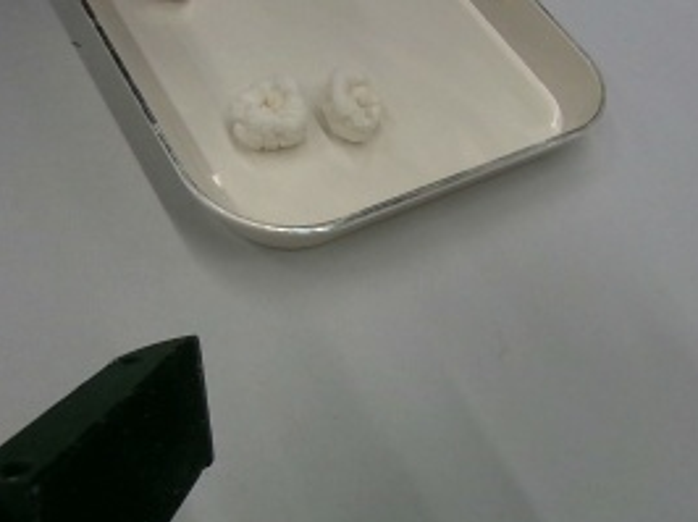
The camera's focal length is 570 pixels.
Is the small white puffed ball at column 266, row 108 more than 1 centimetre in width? Yes
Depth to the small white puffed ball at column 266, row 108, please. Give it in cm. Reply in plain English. The camera is 16.7 centimetres from the small white puffed ball at column 266, row 108.
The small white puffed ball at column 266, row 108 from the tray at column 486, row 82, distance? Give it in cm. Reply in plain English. It's about 8.7 centimetres.
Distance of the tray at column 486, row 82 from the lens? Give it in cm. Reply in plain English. It's roughly 21.3 centimetres from the lens.
